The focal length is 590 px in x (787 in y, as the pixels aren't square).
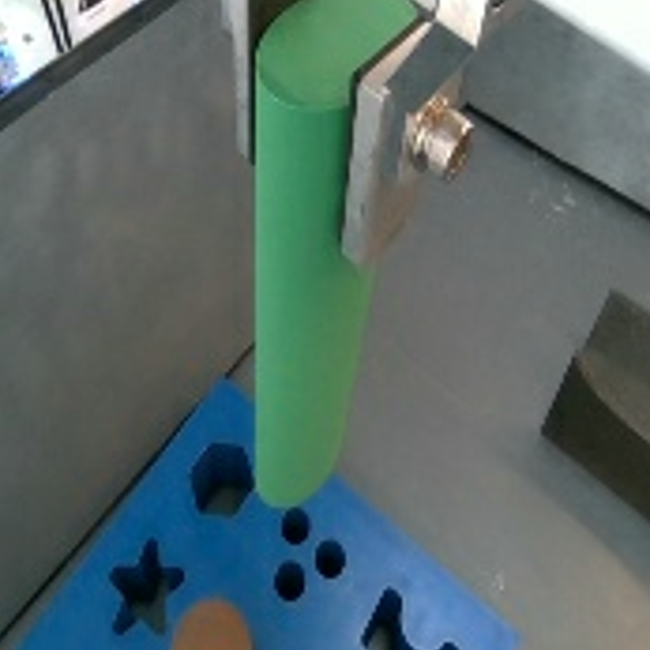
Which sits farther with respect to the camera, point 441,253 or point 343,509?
point 441,253

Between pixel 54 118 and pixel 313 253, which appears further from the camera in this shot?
pixel 54 118

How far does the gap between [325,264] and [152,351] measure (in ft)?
1.056

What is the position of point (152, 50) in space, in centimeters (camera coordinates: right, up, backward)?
(-13.4, 16.0, -44.2)

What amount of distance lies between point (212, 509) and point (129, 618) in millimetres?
86

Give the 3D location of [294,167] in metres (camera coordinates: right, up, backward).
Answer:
(-0.007, 0.026, -0.128)

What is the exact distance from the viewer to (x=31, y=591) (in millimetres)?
392

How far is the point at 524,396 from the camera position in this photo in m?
0.483

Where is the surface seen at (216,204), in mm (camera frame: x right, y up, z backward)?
(-89, 74, -473)

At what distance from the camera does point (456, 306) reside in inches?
20.70

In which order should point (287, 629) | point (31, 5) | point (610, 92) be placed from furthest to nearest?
point (610, 92) → point (31, 5) → point (287, 629)

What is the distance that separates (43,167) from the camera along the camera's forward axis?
39.5 centimetres

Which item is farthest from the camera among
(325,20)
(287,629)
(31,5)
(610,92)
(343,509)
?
(610,92)

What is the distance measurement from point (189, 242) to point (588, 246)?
366 millimetres

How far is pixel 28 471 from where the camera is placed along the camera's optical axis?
390 millimetres

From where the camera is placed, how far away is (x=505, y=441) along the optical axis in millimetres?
464

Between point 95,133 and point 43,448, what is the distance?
6.84 inches

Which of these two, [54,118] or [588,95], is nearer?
[54,118]

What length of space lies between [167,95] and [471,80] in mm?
352

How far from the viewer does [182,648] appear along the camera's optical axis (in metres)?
0.290

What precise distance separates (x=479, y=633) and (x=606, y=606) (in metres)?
0.115

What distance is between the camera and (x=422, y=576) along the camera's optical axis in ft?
1.188

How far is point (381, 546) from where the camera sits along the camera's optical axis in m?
0.370
